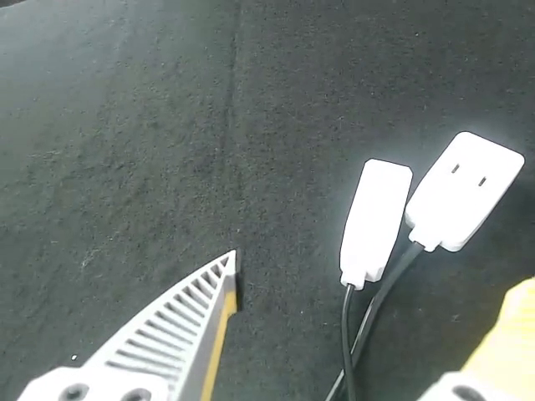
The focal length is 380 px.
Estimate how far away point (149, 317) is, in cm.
9.5
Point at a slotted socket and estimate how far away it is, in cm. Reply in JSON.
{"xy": [464, 190], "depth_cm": 16.9}
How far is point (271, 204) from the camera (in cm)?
21.2
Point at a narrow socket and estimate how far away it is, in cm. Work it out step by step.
Position in the image: (376, 220)
Endpoints: (355, 289), (389, 162)
Span in pixels = sqrt((389 - 355)^2 + (289 - 162)^2) = 131 px
Real span ≈ 6.0 cm
Distance from the camera = focal length * real span / span in pixels = 380 * 6.0 / 131 = 17.4 cm
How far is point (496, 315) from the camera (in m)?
0.160
